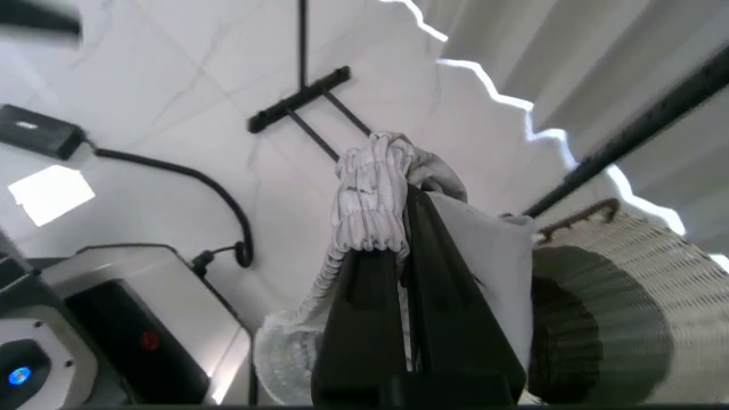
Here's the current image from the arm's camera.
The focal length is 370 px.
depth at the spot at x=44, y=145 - 0.956 m.
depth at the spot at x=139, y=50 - 1.206 m.
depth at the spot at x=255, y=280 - 0.934 m.
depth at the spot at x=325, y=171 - 1.105 m.
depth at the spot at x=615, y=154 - 0.557 m.
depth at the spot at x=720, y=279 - 0.631 m.
